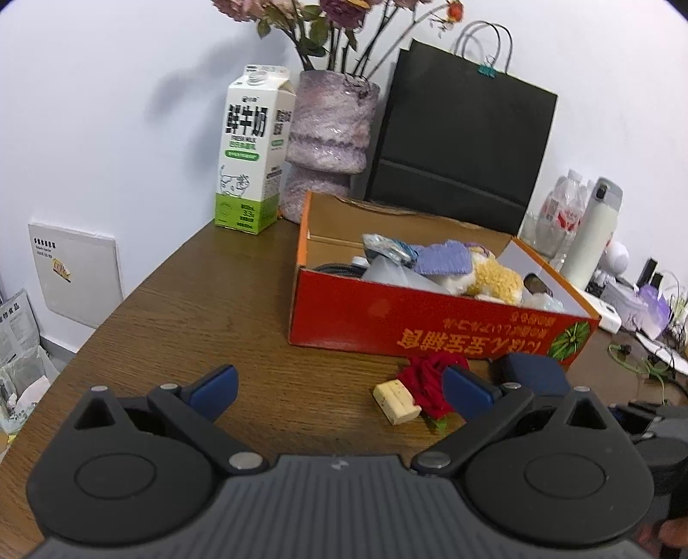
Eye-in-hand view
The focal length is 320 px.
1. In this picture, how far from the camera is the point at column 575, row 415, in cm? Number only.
7.4
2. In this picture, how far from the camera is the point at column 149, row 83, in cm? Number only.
47.2
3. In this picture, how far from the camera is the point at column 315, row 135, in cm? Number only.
41.1
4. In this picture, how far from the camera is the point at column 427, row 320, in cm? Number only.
24.4
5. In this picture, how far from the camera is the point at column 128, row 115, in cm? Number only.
50.4
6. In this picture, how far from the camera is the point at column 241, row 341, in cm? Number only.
24.9
